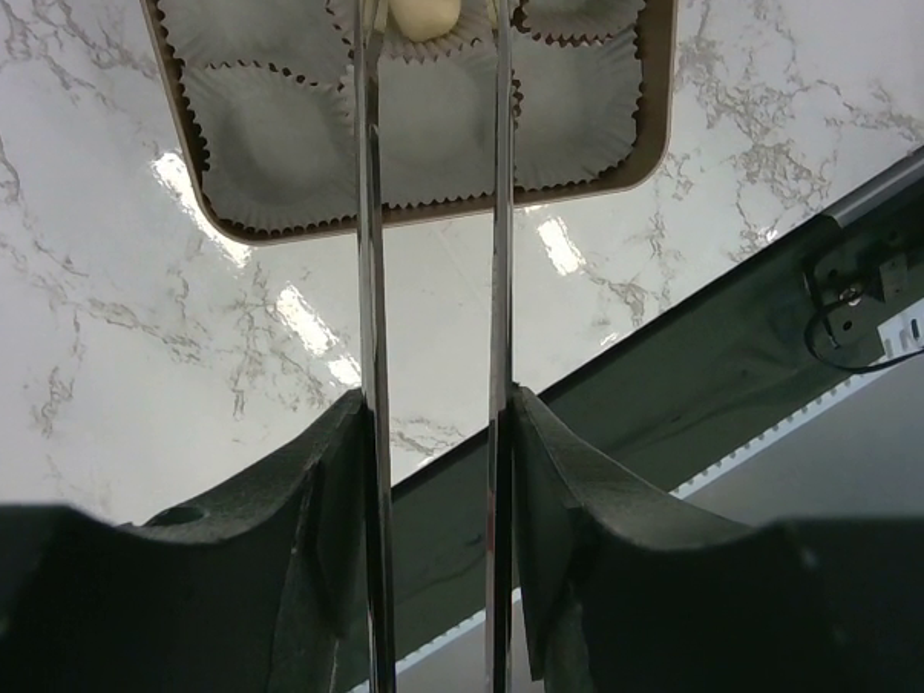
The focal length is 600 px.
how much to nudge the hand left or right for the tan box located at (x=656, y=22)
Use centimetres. Right 8.5 cm.
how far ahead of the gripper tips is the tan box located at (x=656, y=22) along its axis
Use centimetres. About 15.8 cm.
